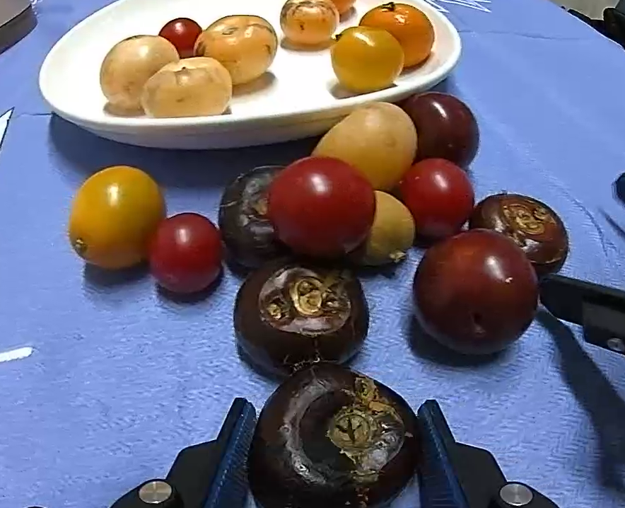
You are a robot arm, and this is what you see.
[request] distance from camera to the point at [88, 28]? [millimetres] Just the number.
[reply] 253
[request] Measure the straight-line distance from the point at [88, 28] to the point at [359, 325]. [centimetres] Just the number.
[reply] 28.6
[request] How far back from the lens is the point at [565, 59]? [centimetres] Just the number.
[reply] 31.3
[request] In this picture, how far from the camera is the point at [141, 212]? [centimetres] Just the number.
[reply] 14.4
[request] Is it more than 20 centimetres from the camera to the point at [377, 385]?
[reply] no
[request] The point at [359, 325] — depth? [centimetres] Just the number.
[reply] 12.5
